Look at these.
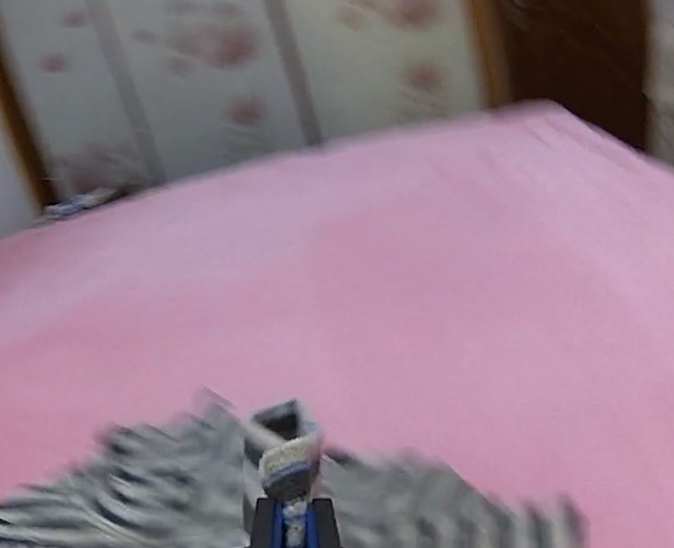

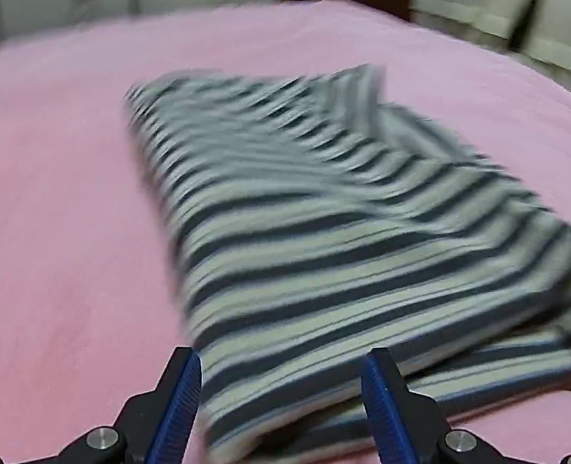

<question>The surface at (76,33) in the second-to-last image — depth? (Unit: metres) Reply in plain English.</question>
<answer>From where the picture was taken, the surface at (76,33) in the second-to-last image is about 1.80 m away.</answer>
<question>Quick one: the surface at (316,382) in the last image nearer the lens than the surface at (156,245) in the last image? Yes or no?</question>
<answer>Yes.</answer>
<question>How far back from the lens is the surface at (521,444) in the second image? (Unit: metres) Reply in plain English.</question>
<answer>The surface at (521,444) in the second image is at a depth of 0.15 m.</answer>
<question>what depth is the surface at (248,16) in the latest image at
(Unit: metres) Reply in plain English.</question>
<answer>Along the camera's viewing axis, the surface at (248,16) in the latest image is 1.08 m out.</answer>
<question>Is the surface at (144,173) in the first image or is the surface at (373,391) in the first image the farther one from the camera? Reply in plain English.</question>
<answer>As for the surface at (144,173) in the first image and the surface at (373,391) in the first image, the farther away is the surface at (144,173) in the first image.</answer>
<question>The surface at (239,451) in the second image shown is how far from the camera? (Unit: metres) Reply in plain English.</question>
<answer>The distance between the lens and the surface at (239,451) in the second image shown is 0.13 m.</answer>
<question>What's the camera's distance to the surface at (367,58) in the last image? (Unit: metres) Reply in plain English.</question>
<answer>The surface at (367,58) in the last image appears at a camera distance of 0.66 m.</answer>
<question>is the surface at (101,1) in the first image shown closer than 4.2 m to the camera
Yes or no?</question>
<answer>Yes.</answer>
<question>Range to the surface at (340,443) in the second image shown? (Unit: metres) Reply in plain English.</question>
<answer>Judging by eye, the surface at (340,443) in the second image shown is 0.14 m from the camera.</answer>
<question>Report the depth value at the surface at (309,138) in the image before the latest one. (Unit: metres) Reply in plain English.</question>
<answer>Judging by eye, the surface at (309,138) in the image before the latest one is 1.98 m from the camera.</answer>
